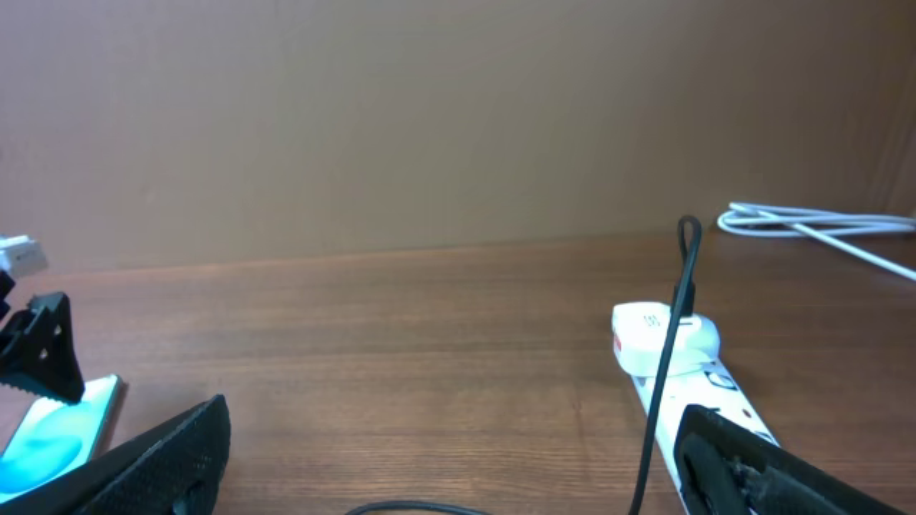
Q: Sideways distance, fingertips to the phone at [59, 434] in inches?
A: 12.4 left
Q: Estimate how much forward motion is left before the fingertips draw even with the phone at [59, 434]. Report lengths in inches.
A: 7.9
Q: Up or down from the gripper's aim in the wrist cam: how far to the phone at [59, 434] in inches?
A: 8.2 down
